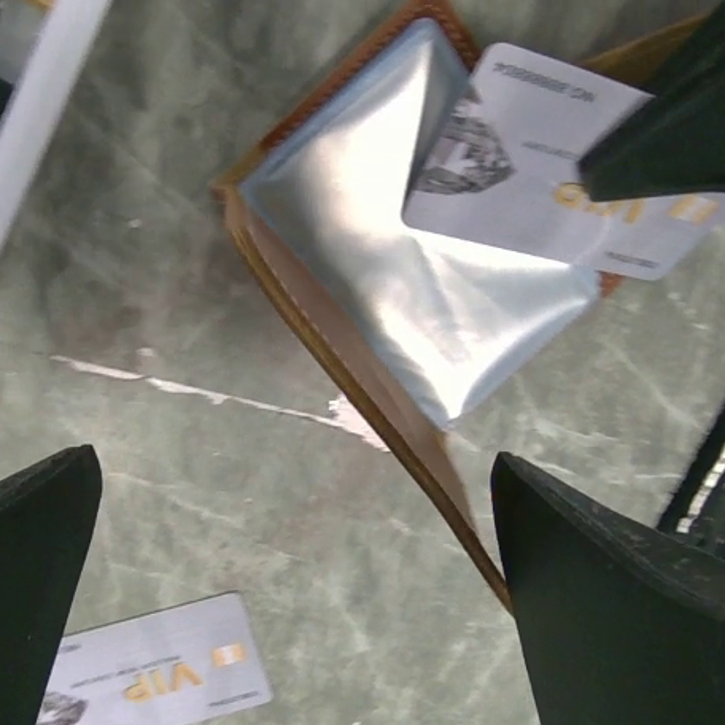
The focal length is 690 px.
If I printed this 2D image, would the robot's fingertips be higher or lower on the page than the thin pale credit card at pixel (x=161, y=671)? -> Higher
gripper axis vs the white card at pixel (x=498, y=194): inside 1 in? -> No
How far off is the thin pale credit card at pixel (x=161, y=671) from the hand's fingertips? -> 5.4 in
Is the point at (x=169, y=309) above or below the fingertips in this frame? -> Above
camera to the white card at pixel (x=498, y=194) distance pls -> 7.1 in
